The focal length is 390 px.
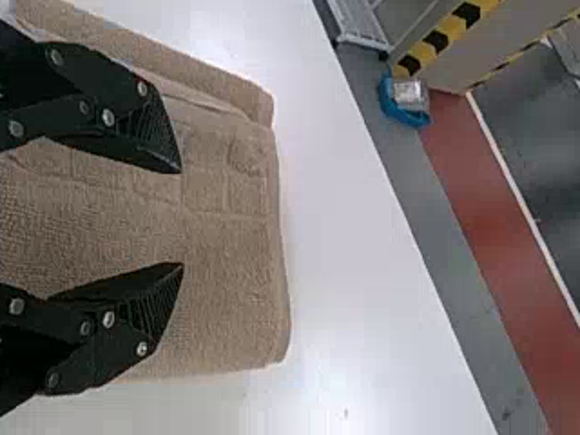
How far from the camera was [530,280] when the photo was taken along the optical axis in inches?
85.25

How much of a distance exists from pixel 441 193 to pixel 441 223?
0.661ft

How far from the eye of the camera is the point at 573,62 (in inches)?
207.32

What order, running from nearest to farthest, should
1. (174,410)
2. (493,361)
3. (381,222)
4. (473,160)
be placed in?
(174,410), (381,222), (493,361), (473,160)

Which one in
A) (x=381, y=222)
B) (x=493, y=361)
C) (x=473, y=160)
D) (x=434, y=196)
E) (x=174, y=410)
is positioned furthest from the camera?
(x=473, y=160)

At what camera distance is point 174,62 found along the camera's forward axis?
12.01 inches

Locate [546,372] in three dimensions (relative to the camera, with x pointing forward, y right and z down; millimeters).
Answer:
(1881, 1294, 783)

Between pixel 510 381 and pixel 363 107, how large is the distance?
4.774 feet

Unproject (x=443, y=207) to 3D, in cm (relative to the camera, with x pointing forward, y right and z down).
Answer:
(197.0, 78.9, -5.1)

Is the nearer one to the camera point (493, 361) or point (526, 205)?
point (493, 361)

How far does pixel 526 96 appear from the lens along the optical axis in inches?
140.04

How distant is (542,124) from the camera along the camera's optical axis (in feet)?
11.475

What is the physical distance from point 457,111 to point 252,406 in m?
2.692

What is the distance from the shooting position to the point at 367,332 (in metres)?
0.322

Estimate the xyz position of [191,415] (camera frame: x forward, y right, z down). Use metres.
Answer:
(0.229, -0.056, 0.113)

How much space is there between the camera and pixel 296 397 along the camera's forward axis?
26.7 centimetres

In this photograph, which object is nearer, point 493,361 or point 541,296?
point 493,361

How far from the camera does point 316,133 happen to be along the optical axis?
0.385 metres

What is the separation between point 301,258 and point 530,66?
484.9cm

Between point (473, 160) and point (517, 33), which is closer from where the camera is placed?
point (517, 33)

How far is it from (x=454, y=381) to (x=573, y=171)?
4.048 metres

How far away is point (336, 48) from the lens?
6.614ft

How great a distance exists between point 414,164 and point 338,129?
1.696m
